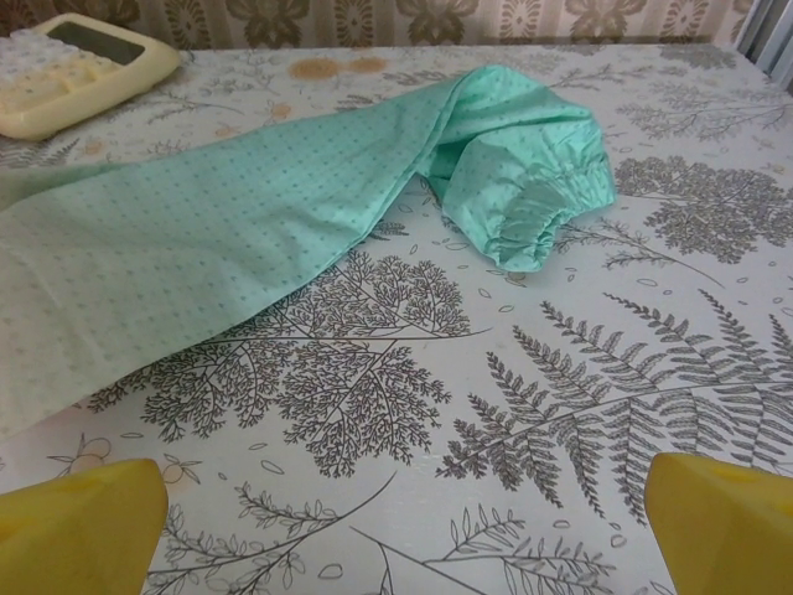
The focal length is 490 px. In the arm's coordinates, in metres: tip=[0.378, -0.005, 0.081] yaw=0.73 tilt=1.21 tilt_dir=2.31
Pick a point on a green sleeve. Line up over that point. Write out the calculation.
Green sleeve: pixel (521, 174)
Where the gripper would land: (408, 576)
Offset right in the image: about 0.057 m
Offset up in the image: about 0.162 m
Image right, in the arm's axes = (cos(yaw), sin(yaw)) = (cos(0.73), sin(0.73)) = (0.745, 0.667)
Image up, in the arm's axes = (-sin(yaw), cos(yaw)) = (-0.667, 0.745)
Move = offset right * image right + offset up * image up = 0.057 * (0.745, 0.667) + 0.162 * (-0.667, 0.745) = (-0.066, 0.159) m
Target = tip + move = (0.378, -0.005) + (-0.066, 0.159) = (0.312, 0.154) m
Distance to move = sqrt((-0.066)^2 + 0.159^2) = 0.172 m
Lined up before moving (within 0.02 m)? 0.172 >= 0.02, so no
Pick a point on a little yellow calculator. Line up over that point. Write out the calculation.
Little yellow calculator: pixel (70, 56)
Where the gripper would land: (408, 576)
Offset right in the image: about -0.226 m
Offset up in the image: about 0.308 m
Image right, in the arm's axes = (cos(yaw), sin(yaw)) = (cos(0.73), sin(0.73)) = (0.745, 0.667)
Image up, in the arm's axes = (-sin(yaw), cos(yaw)) = (-0.667, 0.745)
Move = offset right * image right + offset up * image up = -0.226 * (0.745, 0.667) + 0.308 * (-0.667, 0.745) = (-0.374, 0.079) m
Target = tip + move = (0.378, -0.005) + (-0.374, 0.079) = (0.004, 0.074) m
Distance to move = sqrt((-0.374)^2 + 0.079^2) = 0.382 m
Lined up before moving (within 0.02 m)? 0.382 >= 0.02, so no
